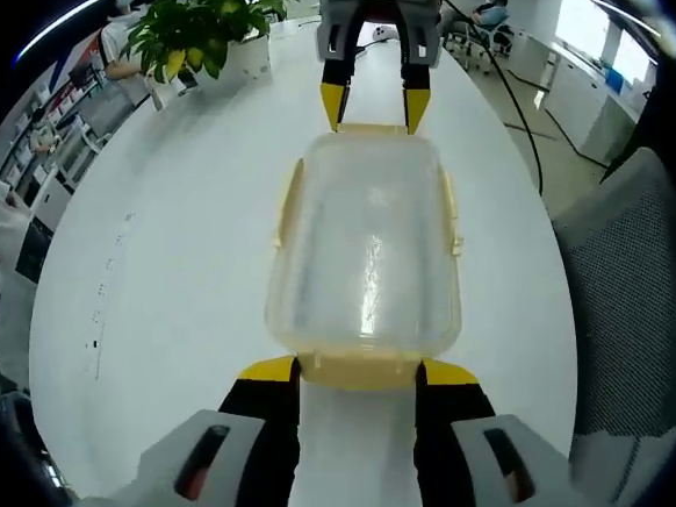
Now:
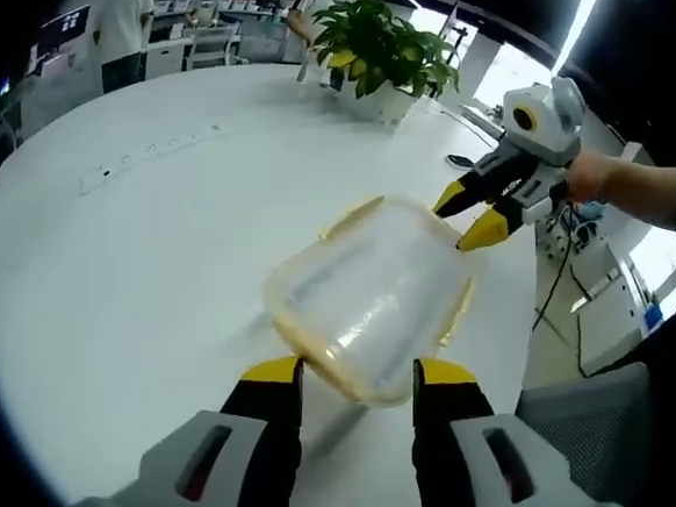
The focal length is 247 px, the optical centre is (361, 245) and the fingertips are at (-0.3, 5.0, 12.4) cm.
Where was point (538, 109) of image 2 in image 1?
out of view
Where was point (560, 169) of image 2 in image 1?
[434, 5]
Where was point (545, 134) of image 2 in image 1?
out of view
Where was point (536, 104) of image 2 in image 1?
out of view
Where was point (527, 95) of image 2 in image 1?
out of view
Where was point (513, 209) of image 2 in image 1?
[423, 75]
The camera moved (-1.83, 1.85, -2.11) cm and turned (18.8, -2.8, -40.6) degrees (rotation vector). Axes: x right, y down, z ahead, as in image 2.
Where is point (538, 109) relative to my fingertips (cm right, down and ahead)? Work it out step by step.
Match in image 1: out of view, so can't triangulate
Depth by eye ≈ 14.8 cm
Right of the camera ≈ 15.4 cm
Down from the camera ≈ -11.8 cm
Offset = (right, down, depth) - fingertips = (15.4, -11.8, 14.8) - (-0.3, 5.0, 12.4) = (15.7, -16.8, 2.4) cm
Would the fingertips close on that exact spot? no
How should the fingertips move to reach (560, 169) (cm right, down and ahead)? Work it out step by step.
Match in image 1: (434, 5)
Lens distortion: too large to triangulate
Depth by eye ≈ 16.9 cm
Right of the camera ≈ 19.0 cm
Down from the camera ≈ -7.3 cm
Offset = (right, down, depth) - fingertips = (19.0, -7.3, 16.9) - (-0.3, 5.0, 12.4) = (19.3, -12.3, 4.5) cm
Would the fingertips close on that exact spot? no
